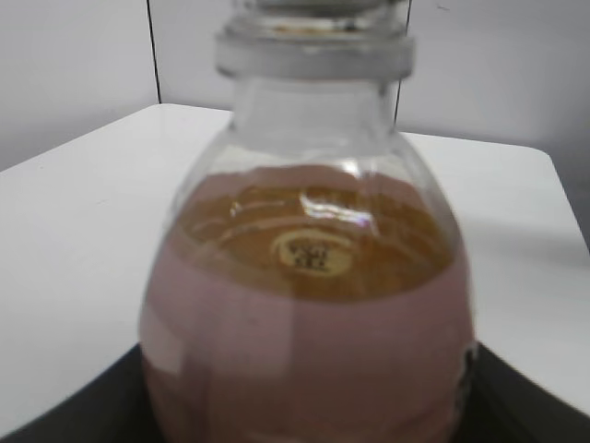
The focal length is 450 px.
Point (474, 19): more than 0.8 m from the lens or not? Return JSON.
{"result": false}
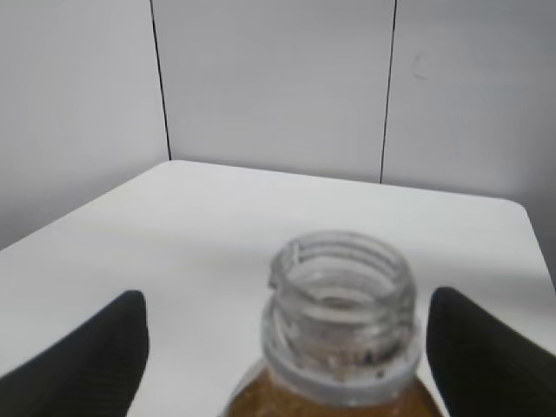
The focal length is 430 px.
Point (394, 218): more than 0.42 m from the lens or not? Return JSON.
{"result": true}
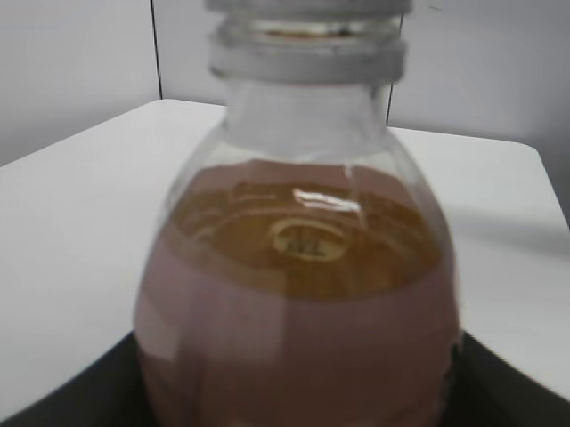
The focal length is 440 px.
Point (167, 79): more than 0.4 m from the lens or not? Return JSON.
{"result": true}
